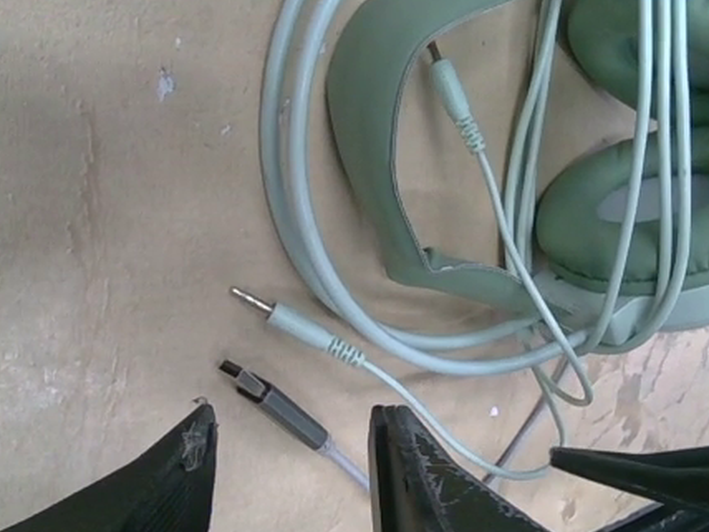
Q: The spot at [575, 87] from the spot at [96, 456], distance?
A) 42.8 cm
B) 73.0 cm
C) 25.1 cm
A: C) 25.1 cm
Q: If you stretched a string from the spot at [22, 332] straight to the spot at [426, 454], how long would it be?
A) 12.5 cm
B) 3.3 cm
C) 24.3 cm
D) 6.4 cm
A: A) 12.5 cm
Q: What is the direct line distance between the spot at [136, 65] and the spot at [65, 396]?
A) 2.2 cm
B) 1.0 cm
C) 9.5 cm
D) 4.5 cm
A: C) 9.5 cm
Q: What's the camera depth reading for the spot at [96, 456]?
A) 11.8 cm
B) 21.0 cm
C) 37.3 cm
D) 66.4 cm
A: B) 21.0 cm
Q: Can you tell me which is farther away, the spot at [65, 396] or the spot at [426, 454]?
A) the spot at [426, 454]
B) the spot at [65, 396]
A: B) the spot at [65, 396]
Q: Estimate the distance from the camera to the spot at [573, 83].
A) 62.9 cm
B) 16.6 cm
C) 32.3 cm
A: C) 32.3 cm
Q: What depth would a depth sensor at the camera report for the spot at [22, 332]?
A) 10.6 cm
B) 34.1 cm
C) 61.1 cm
D) 19.0 cm
A: D) 19.0 cm
